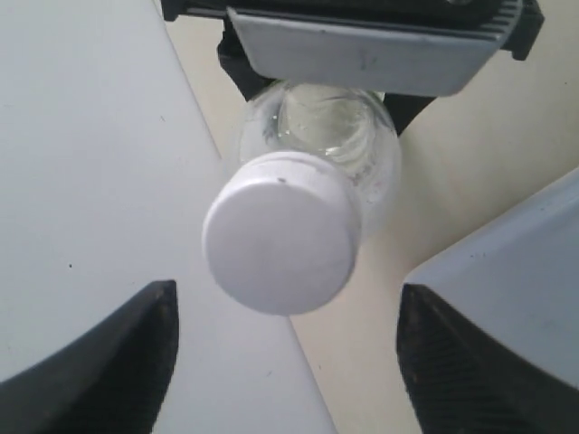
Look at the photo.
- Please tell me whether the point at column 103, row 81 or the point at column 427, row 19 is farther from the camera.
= point at column 103, row 81
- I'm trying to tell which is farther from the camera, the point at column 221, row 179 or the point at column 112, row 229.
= point at column 221, row 179
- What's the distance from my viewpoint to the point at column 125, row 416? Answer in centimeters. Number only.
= 8.6
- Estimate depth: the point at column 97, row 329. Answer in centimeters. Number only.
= 9.0
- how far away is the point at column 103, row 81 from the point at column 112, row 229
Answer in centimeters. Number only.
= 12.3
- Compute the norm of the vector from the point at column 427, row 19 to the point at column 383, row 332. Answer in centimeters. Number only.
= 30.3
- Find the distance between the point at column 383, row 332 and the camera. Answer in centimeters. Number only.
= 36.1
